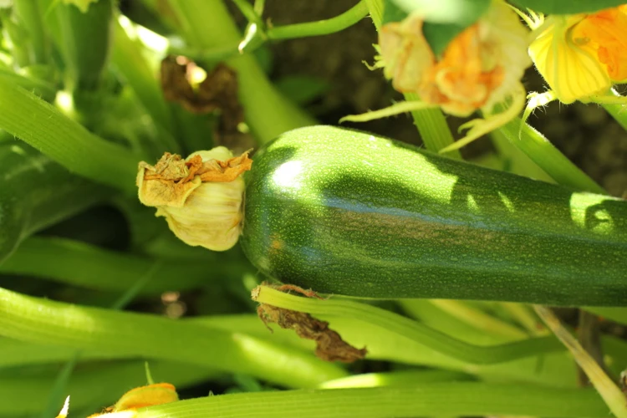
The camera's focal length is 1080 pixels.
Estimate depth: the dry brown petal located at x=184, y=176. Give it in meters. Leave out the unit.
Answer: 0.408
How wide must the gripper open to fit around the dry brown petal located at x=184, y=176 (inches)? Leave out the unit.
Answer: 0.7
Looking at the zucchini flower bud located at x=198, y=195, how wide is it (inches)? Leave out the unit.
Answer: 1.5
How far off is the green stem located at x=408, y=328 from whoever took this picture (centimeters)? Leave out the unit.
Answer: 43.0
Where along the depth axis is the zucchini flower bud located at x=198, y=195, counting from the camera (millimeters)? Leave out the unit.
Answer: 413
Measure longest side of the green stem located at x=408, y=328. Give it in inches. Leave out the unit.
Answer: 4.9
